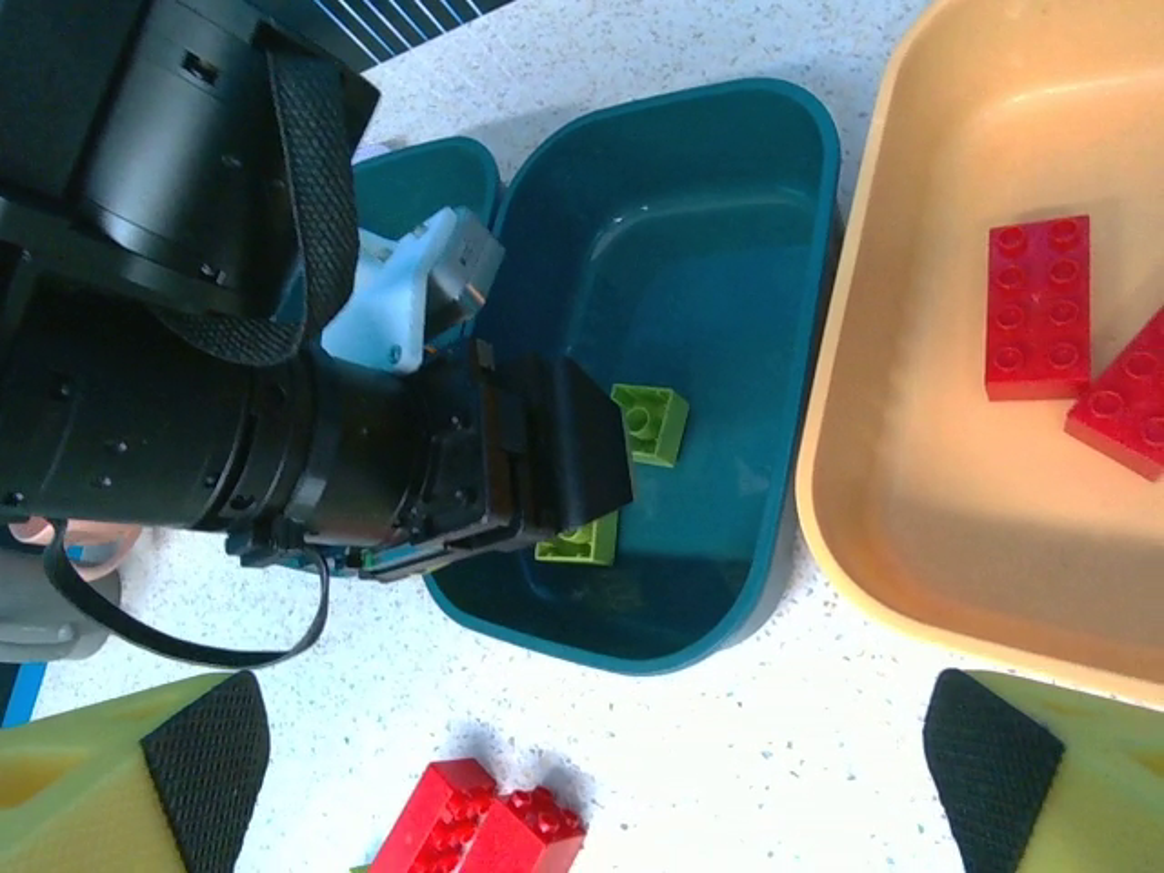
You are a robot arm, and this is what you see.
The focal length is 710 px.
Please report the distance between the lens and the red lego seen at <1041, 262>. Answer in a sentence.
The depth of the red lego seen at <1041, 262> is 254mm.
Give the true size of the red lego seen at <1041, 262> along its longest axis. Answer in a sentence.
The real-world length of the red lego seen at <1041, 262> comes to approximately 65mm.
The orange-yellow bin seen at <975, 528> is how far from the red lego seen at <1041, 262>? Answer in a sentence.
Taking depth into account, the red lego seen at <1041, 262> and the orange-yellow bin seen at <975, 528> are 99mm apart.
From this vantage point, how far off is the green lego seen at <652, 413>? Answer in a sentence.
Seen from the camera, the green lego seen at <652, 413> lies at a depth of 322mm.
